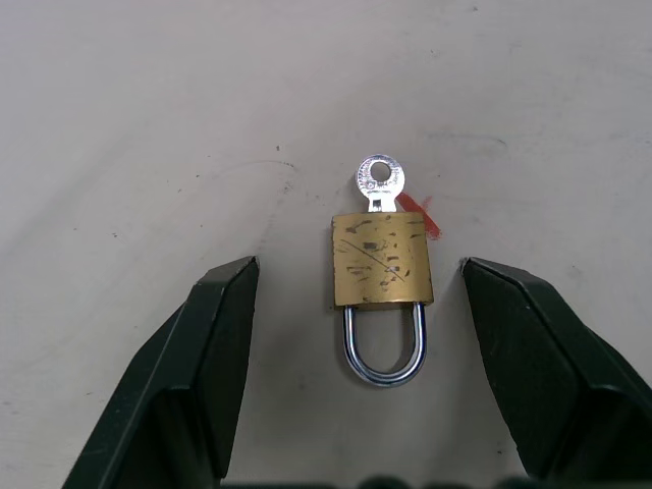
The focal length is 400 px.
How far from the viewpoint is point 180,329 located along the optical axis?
0.07m

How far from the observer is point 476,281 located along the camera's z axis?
9.5 centimetres

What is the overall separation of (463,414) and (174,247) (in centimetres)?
7.8

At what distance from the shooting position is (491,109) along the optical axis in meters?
0.11

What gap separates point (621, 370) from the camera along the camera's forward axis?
61 mm

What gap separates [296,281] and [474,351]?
1.76 inches

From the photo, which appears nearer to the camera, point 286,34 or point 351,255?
point 351,255

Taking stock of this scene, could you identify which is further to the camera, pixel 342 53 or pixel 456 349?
pixel 342 53

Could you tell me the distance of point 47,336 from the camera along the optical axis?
0.10 meters

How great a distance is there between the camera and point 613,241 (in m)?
0.10

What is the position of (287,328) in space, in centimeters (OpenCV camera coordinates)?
(-0.9, 1.9, 9.4)

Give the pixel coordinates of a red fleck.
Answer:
[430,224]

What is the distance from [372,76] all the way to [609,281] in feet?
0.27

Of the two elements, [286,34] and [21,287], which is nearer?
[21,287]

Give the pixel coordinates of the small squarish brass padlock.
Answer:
[382,261]

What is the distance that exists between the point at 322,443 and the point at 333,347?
2.0 centimetres

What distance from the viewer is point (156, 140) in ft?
0.37

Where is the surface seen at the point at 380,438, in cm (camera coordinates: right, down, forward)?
(1.2, 4.2, 8.6)

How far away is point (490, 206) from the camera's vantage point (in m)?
0.10
